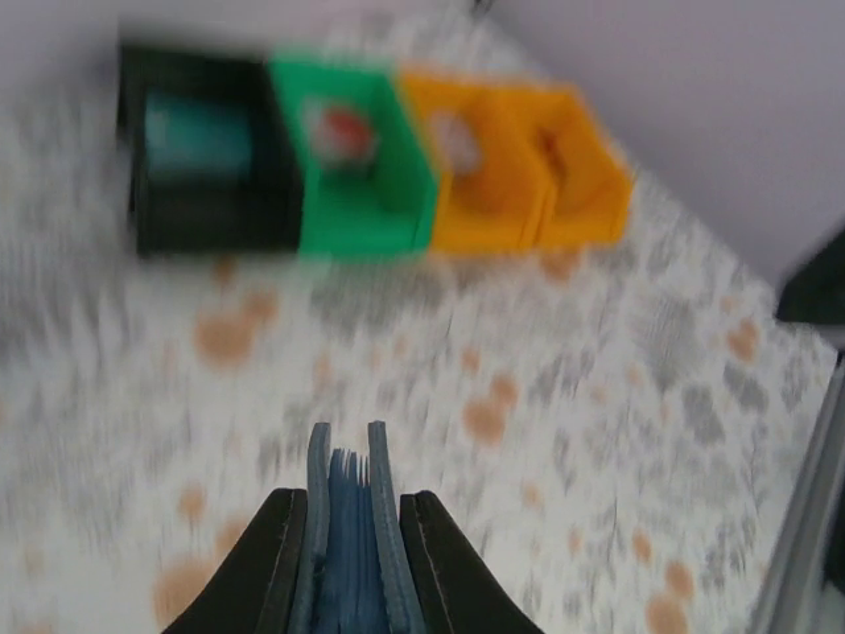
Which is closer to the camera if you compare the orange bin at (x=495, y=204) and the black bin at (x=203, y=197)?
the black bin
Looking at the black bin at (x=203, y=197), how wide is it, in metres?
0.118m
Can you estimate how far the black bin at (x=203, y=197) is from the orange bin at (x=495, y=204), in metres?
0.289m
